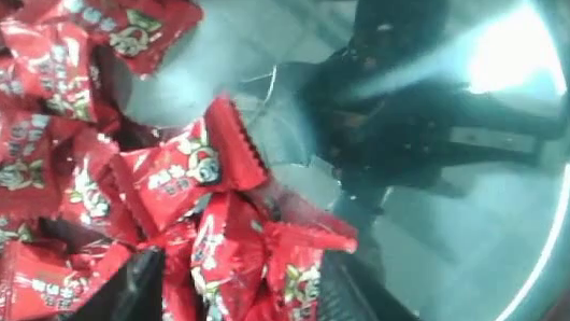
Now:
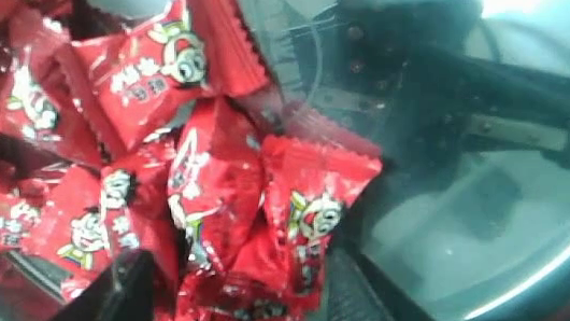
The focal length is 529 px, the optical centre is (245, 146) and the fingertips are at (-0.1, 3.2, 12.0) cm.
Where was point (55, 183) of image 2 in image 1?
[100, 257]
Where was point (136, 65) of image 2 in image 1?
[167, 169]
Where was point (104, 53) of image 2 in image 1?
[143, 159]
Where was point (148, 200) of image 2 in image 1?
[174, 270]
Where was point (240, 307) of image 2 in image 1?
out of view
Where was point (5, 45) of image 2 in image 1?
[70, 155]
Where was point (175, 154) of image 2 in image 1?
[196, 234]
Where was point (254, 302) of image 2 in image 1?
out of view
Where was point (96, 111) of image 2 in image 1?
[137, 203]
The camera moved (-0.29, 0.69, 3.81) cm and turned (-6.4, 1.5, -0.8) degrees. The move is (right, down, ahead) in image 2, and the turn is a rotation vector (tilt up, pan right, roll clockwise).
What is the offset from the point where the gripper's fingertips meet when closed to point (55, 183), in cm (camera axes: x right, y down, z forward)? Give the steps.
In image 1: (100, 257)
Lens distortion: small
Without the rotation = (100, 257) rotated by (6.4, -1.5, 0.8) degrees = (86, 195)
Shift in x = 86 - 55 = 31 px
Pixels from centre = 86 - 245 = -159 px
Depth = (focal length * move right - pixels from centre * move ahead) / shift = (529 * (-0.29) - (-159) * 3.81) / 31 = (-153.41 - (-605.79)) / 31 = 452.38 / 31 = 14.6 cm
Right of the camera = (x - centre x) * depth / focal length = (55 - 245) * 14.6 / 529 = -5.2 cm
Down from the camera = (y - centre y) * depth / focal length = (183 - 146) * 14.6 / 529 = 1.0 cm
Offset = (right, down, depth) - fingertips = (-5.2, 1.0, 14.6) - (-0.1, 3.2, 12.0) = (-5.1, -2.2, 2.6) cm
Between the fingers? no
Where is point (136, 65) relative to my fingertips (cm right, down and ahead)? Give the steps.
In image 1: (167, 169)
Lens distortion: small
Without the rotation = (167, 169) rotated by (6.4, -1.5, 0.8) degrees = (153, 109)
Shift in y = 109 - 65 = 44 px
Pixels from centre = 109 - 146 = -37 px
Depth = (focal length * move down - pixels from centre * move ahead) / shift = (529 * 0.69 - (-37) * 3.81) / 44 = (365.01 - (-140.97)) / 44 = 505.98 / 44 = 11.5 cm
Right of the camera = (x - centre x) * depth / focal length = (136 - 245) * 11.5 / 529 = -2.4 cm
Down from the camera = (y - centre y) * depth / focal length = (65 - 146) * 11.5 / 529 = -1.8 cm
Offset = (right, down, depth) - fingertips = (-2.4, -1.8, 11.5) - (-0.1, 3.2, 12.0) = (-2.3, -5.0, -0.5) cm
Between the fingers? no
